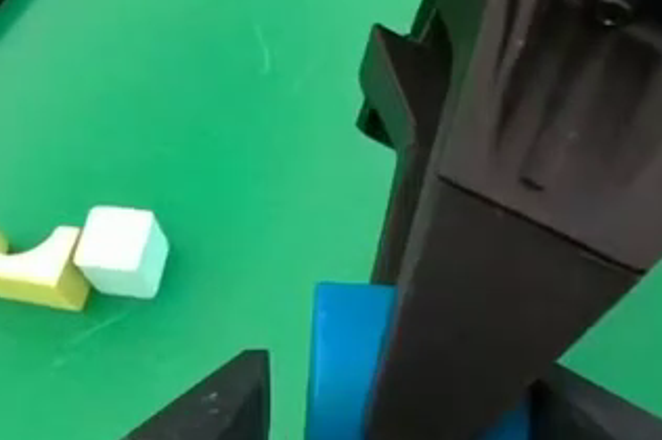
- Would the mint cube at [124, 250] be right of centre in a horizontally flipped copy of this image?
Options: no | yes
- yes
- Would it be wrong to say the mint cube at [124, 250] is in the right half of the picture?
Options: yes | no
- yes
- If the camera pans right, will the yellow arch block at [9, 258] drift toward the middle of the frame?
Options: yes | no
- no
